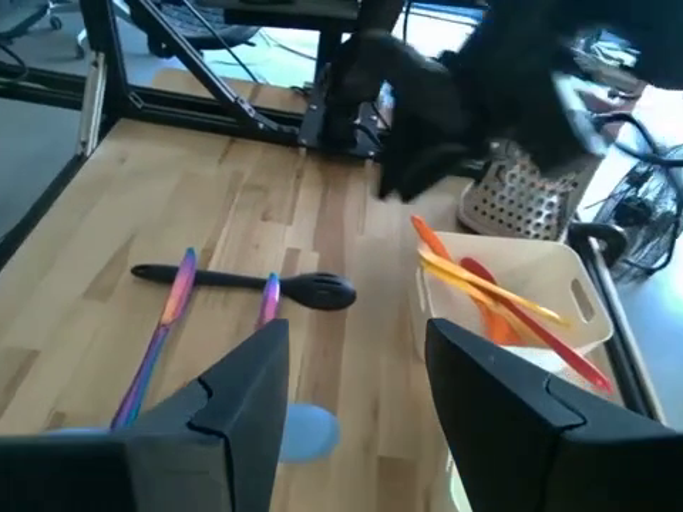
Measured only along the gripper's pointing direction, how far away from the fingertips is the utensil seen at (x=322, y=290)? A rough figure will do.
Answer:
40 cm.
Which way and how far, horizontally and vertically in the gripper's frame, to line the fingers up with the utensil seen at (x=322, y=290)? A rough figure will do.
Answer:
1 cm to the left / 18 cm down.
